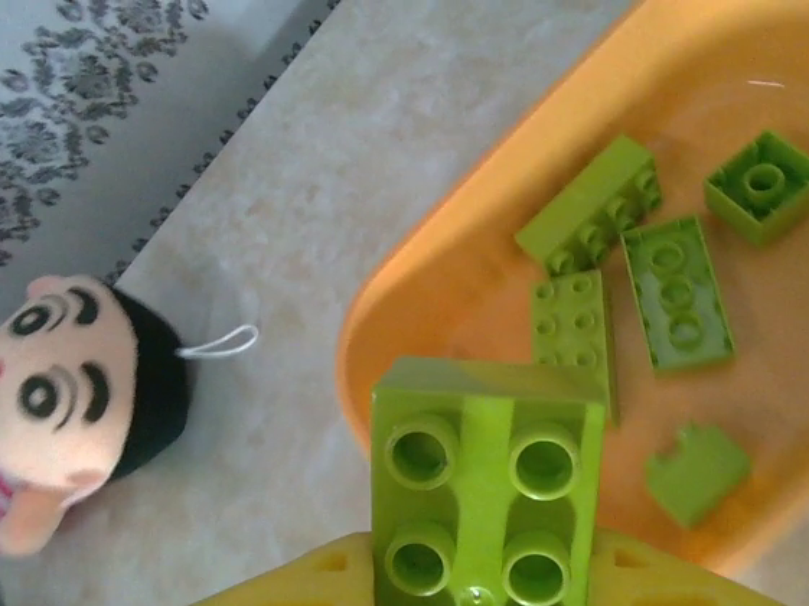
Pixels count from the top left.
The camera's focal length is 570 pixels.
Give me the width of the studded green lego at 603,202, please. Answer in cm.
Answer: 3.1 centimetres
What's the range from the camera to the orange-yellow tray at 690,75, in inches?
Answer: 9.8 inches
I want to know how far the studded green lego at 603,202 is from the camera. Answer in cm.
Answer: 23.3 centimetres
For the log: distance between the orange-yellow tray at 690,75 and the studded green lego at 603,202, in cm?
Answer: 7.5 centimetres
